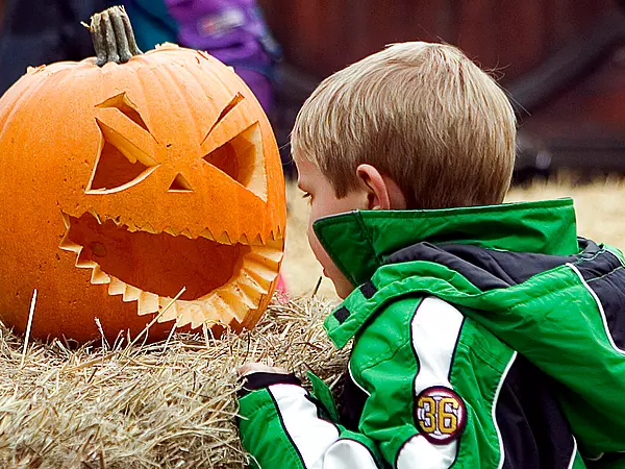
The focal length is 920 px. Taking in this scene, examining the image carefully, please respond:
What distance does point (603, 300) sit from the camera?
1622mm

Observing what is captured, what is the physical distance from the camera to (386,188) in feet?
5.82

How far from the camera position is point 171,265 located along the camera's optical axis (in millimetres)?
2187

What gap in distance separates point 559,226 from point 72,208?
1.03 meters

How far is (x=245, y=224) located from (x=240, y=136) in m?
0.23

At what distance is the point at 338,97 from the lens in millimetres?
1796

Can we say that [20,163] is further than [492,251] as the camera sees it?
Yes

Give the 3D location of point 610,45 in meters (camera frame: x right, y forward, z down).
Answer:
(2.20, 6.77, -1.39)

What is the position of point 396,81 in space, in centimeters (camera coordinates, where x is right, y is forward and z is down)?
(16, 175, -29)

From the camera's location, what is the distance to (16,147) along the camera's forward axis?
80.6 inches

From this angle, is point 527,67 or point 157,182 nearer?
point 157,182

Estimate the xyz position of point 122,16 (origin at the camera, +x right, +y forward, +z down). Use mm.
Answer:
(-452, 2194, -519)

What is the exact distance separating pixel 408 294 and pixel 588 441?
1.42ft

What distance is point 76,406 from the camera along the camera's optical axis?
160 cm

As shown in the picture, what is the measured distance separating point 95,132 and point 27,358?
1.65 ft

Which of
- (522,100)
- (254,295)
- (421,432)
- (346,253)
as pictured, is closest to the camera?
(421,432)

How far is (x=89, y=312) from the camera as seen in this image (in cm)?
205

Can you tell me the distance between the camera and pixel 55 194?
2.01 meters

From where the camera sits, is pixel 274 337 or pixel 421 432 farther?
pixel 274 337

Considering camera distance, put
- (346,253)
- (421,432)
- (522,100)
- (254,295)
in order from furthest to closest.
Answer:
(522,100), (254,295), (346,253), (421,432)

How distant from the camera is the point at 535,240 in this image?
1.73 metres

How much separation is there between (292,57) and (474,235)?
226 inches

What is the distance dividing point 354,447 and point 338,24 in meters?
6.00
